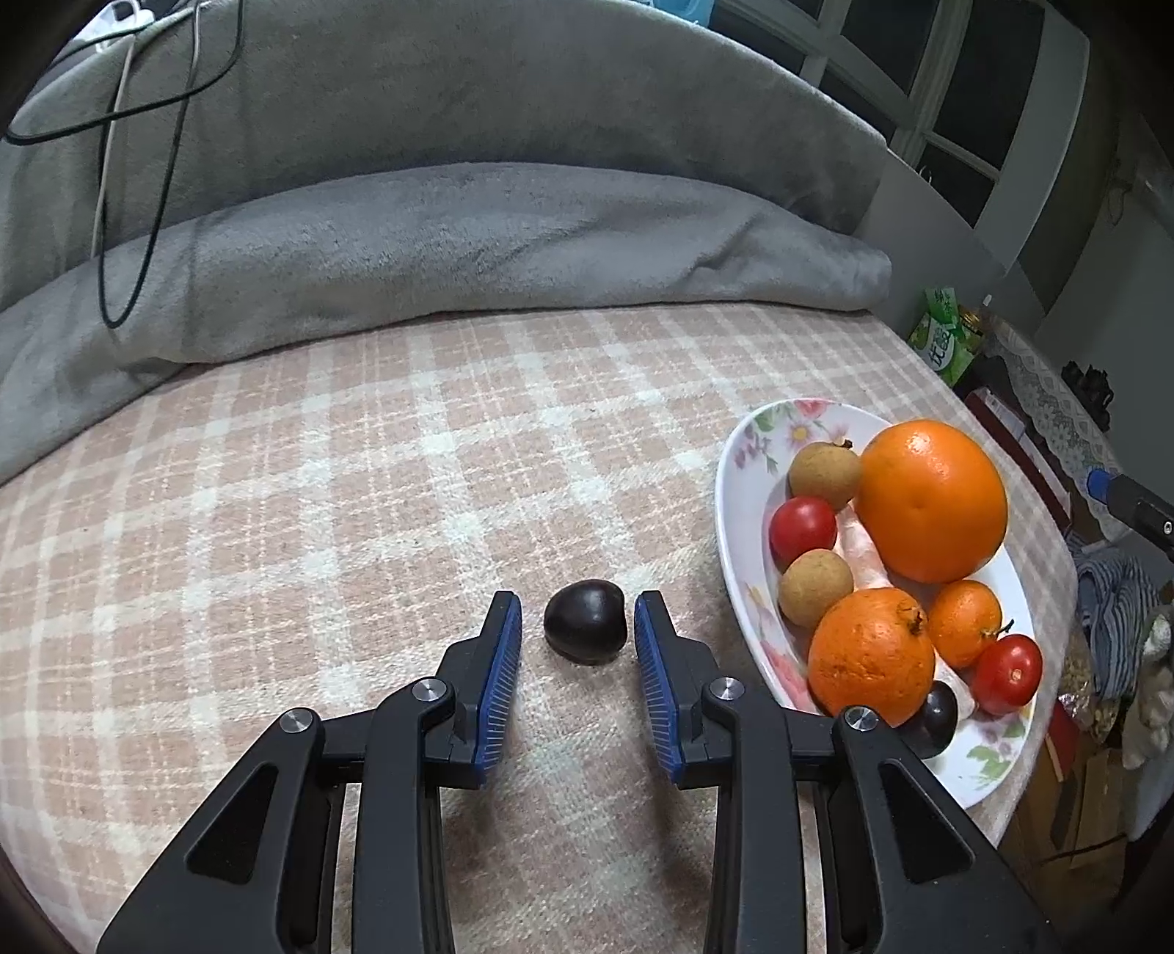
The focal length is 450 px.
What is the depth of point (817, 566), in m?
0.12
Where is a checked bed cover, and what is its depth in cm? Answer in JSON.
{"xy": [329, 477], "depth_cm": 14.5}
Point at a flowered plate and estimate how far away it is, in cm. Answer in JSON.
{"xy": [740, 469], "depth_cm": 14.7}
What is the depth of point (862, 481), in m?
0.15
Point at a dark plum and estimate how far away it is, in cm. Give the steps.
Pixel: (585, 621)
Endpoints: (543, 622), (626, 622)
Span in the image = 626 - 543 = 83 px
True span ≈ 2.3 cm
Distance = focal length * true span / span in the image = 450 * 2.3 / 83 = 12.5 cm
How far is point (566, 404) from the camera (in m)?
0.19
